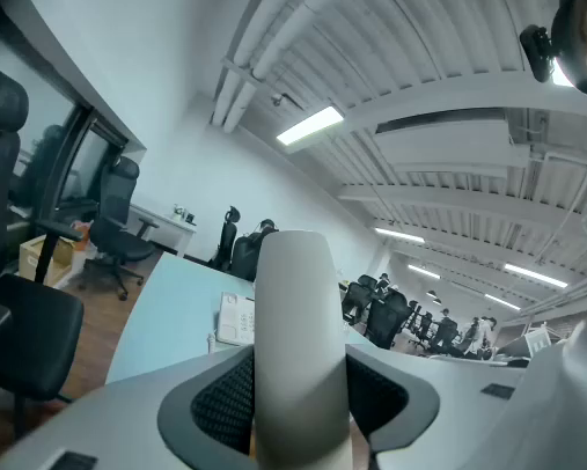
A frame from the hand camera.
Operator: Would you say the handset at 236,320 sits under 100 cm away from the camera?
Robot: yes
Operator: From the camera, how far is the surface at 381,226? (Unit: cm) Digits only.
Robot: 499.2
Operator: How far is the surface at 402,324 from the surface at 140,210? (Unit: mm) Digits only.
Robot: 2707
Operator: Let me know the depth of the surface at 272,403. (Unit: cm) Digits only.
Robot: 6.7
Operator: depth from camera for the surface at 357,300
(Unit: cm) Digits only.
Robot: 265.9
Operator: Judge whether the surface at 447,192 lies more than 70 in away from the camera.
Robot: yes
